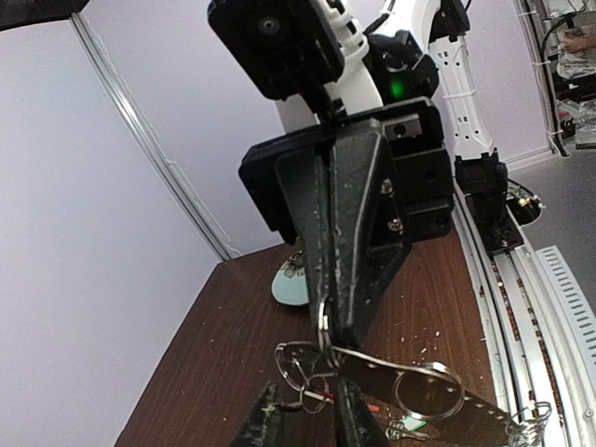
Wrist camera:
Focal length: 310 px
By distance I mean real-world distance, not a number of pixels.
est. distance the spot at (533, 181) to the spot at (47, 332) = 1053 mm
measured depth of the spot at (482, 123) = 414 mm
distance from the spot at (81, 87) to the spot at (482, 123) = 960 mm
